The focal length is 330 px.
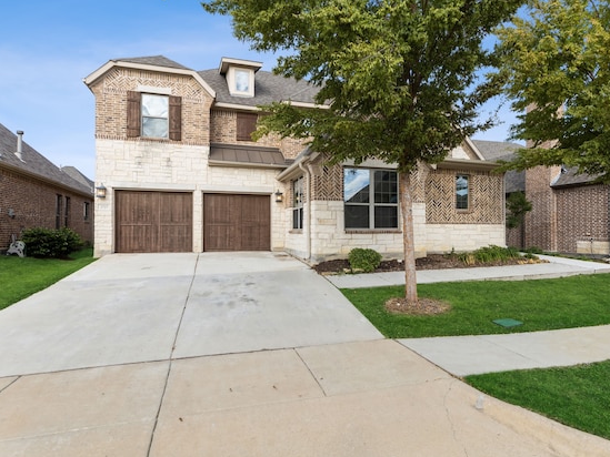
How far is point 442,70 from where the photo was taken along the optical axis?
19.2ft

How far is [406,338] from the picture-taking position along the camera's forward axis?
4.63 metres

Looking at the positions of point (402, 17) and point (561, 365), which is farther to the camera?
point (402, 17)

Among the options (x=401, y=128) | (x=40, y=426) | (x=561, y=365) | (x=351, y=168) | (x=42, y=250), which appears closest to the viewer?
(x=40, y=426)

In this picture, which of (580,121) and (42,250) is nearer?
(580,121)

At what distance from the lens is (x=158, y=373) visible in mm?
3684

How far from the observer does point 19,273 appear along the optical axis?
9113 millimetres

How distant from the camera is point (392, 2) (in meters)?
5.08

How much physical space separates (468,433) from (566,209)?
1797 centimetres

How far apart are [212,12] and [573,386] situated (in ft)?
25.6

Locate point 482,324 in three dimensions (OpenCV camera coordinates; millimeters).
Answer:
(2880, 1553, 5204)

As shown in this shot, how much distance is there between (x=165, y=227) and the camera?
12811 mm

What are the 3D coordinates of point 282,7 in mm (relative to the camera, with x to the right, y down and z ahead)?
(-339, -3487, 5162)

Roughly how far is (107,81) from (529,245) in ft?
69.9

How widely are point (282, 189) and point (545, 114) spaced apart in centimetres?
894

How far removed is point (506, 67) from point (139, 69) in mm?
12141

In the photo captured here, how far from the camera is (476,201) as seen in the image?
1172 cm

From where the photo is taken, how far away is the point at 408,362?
3811 mm

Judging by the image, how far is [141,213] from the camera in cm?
1261

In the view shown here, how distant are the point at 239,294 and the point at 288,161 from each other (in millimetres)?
8189

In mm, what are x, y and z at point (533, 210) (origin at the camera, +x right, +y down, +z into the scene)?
(12433, -993, 17287)

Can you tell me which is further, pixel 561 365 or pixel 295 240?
pixel 295 240

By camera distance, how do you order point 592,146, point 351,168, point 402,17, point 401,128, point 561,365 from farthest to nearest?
point 351,168, point 592,146, point 401,128, point 402,17, point 561,365
